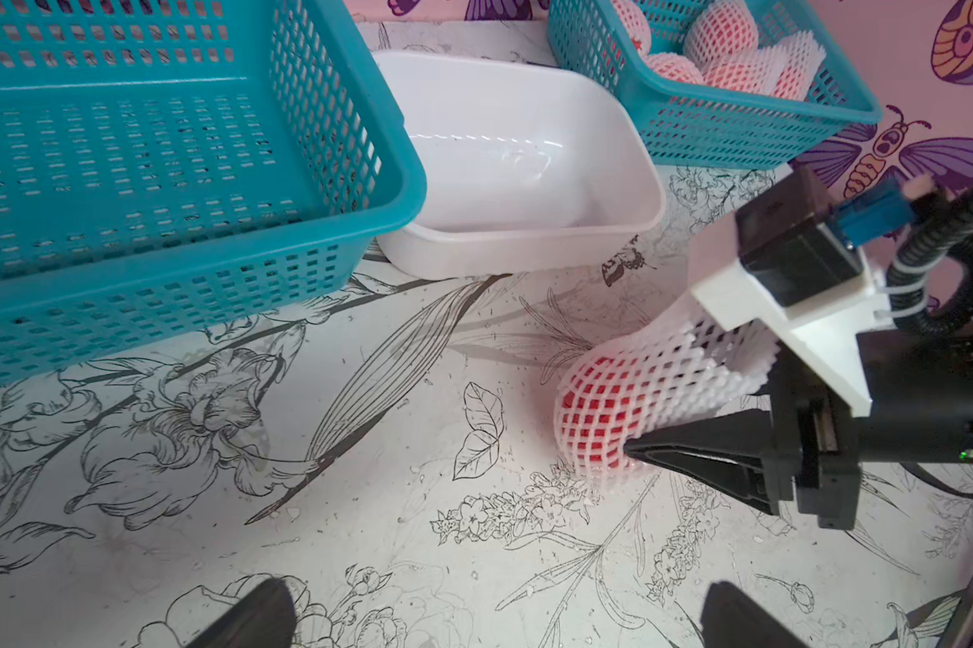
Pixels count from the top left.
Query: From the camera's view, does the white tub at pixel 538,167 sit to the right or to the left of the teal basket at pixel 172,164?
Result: right
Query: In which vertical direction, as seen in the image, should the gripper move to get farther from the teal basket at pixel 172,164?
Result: down
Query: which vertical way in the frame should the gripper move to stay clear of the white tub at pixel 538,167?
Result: down
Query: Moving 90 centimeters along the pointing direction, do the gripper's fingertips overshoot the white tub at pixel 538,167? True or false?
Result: true
